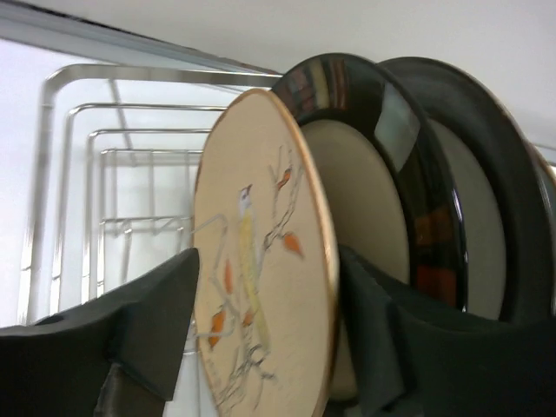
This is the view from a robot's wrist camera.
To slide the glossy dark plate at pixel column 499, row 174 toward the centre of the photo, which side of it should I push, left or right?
right

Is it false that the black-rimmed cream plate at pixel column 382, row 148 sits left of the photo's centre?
yes

